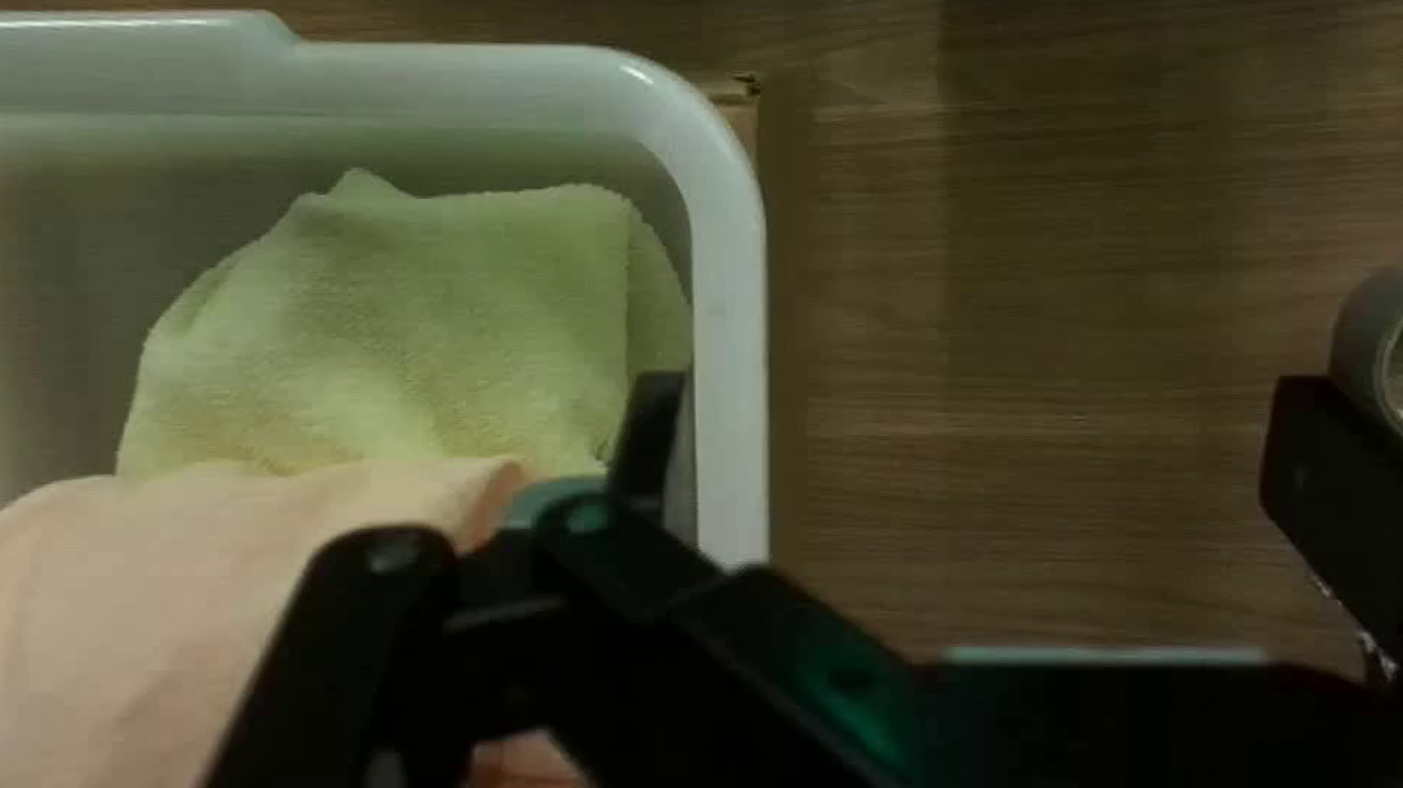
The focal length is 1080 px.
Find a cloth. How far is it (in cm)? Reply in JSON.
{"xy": [441, 326], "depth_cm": 25.0}
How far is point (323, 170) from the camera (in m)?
0.31
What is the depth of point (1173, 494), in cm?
56.1
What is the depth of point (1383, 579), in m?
0.13
